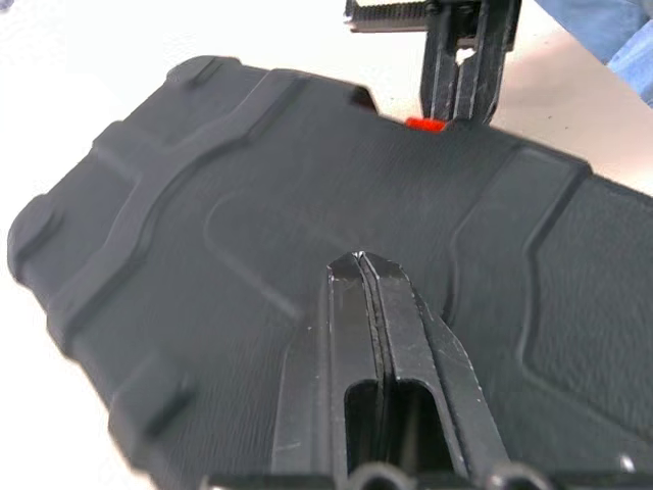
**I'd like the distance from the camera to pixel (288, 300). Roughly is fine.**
approximately 11 cm

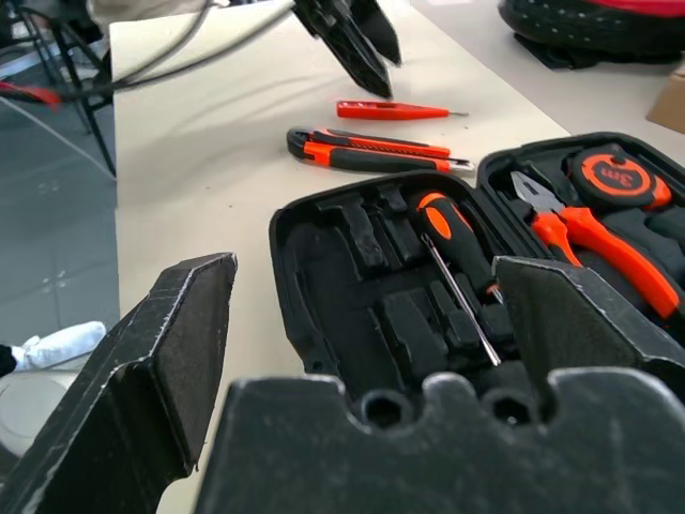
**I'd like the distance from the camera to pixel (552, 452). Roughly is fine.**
approximately 4 cm

